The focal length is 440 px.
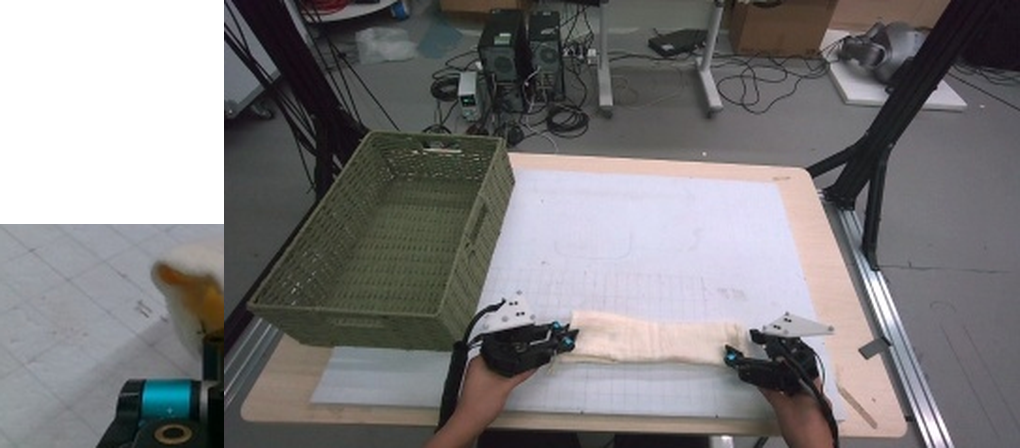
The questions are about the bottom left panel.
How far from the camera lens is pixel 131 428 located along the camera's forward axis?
0.08m

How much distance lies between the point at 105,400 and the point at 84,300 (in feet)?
0.16

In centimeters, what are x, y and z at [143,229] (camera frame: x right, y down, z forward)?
(1.6, -5.2, 21.9)

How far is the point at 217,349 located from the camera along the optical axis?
0.10 metres

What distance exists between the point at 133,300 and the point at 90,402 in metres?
0.05

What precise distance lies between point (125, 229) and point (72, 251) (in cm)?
3.1

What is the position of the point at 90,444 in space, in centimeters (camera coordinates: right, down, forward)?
(-0.6, 3.4, 14.2)

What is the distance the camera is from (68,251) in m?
0.20

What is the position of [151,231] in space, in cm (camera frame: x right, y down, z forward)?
(2.0, -5.1, 21.9)

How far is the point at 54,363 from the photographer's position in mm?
163

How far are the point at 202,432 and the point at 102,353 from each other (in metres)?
0.10

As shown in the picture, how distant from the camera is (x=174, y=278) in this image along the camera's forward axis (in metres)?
0.13

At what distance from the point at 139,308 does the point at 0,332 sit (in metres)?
0.05

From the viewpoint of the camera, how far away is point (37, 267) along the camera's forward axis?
0.642 ft

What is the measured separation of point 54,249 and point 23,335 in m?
0.05

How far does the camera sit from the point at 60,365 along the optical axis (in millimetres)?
162

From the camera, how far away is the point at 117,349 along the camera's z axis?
0.17 metres

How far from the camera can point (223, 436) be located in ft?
0.26
